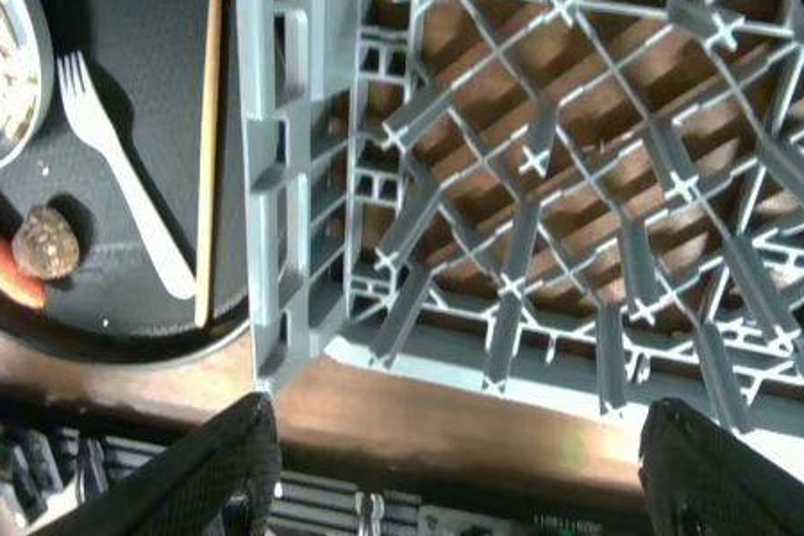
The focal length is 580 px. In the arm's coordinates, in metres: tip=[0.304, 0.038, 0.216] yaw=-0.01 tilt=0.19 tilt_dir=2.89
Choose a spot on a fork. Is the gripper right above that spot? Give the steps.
Fork: pixel (129, 186)
Going straight down, the gripper lands at: (531, 161)
Offset right in the picture ≈ -0.254 m
Offset up in the picture ≈ -0.054 m
Picture right, in the arm's axes = (cos(yaw), sin(yaw)) = (cos(-0.01), sin(-0.01)) = (1.000, -0.010)
Picture up, in the arm's axes = (-sin(yaw), cos(yaw)) = (0.010, 1.000)
Move = offset right * picture right + offset up * picture up = -0.254 * (1.000, -0.010) + (-0.054) * (0.010, 1.000) = (-0.255, -0.051) m
Target = tip + move = (0.304, 0.038) + (-0.255, -0.051) = (0.049, -0.013) m
Length of the move = sqrt((-0.255)^2 + (-0.051)^2) = 0.260 m
Lined up (within 0.02 m)? 0.260 >= 0.02, so no
